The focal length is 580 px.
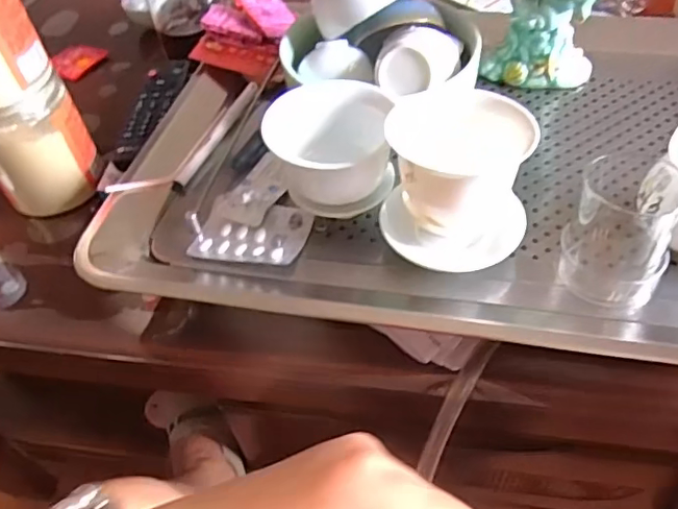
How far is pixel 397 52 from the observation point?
1.435ft

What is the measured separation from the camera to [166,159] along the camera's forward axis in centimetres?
48.5

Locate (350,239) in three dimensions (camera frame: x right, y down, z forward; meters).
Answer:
(0.009, -0.011, 0.427)

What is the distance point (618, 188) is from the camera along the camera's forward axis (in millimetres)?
426

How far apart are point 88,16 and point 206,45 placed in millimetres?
300

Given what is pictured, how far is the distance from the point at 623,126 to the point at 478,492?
0.436 m

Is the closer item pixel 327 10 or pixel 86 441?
pixel 327 10

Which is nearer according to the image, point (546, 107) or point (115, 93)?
point (546, 107)

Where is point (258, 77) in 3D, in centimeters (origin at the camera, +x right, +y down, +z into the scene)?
(-7.4, -16.3, 54.3)

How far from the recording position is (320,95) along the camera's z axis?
0.407 meters

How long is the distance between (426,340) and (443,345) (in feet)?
0.039

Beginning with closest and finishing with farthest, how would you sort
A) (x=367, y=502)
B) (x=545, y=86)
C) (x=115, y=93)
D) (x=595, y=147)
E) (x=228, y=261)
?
(x=367, y=502) → (x=228, y=261) → (x=595, y=147) → (x=545, y=86) → (x=115, y=93)

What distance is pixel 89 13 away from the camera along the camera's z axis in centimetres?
77.5

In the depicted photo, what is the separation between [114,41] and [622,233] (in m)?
0.636

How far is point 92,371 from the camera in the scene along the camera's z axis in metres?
0.625

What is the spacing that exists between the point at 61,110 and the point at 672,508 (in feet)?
2.341

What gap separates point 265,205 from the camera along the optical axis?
1.432 feet

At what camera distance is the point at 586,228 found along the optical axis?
1.318ft

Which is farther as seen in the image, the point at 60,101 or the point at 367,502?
the point at 60,101

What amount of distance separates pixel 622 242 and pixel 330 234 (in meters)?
0.204

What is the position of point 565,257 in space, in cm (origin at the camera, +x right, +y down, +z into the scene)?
(15.4, 0.2, 39.0)

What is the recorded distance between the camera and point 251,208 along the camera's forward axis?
43.4 cm

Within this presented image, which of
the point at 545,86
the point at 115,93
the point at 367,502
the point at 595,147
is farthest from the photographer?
the point at 115,93
